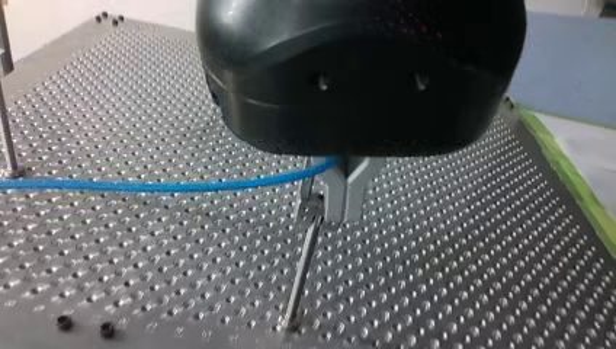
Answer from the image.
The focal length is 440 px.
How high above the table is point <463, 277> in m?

~0.000 m.

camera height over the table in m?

~0.286 m.

